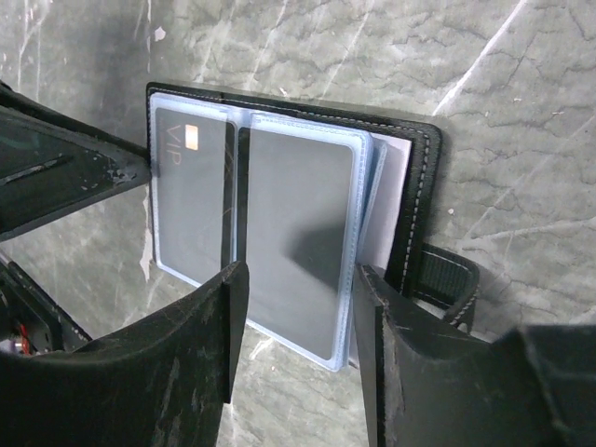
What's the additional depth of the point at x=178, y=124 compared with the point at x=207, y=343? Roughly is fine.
97 millimetres
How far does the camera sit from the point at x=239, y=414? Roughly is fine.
242 millimetres
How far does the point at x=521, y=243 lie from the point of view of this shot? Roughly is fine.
122 millimetres
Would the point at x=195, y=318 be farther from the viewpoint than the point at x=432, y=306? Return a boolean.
False
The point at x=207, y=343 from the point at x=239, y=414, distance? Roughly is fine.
169 millimetres
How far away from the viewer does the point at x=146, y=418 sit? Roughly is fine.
64 millimetres
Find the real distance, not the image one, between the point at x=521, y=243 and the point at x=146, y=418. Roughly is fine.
112 millimetres
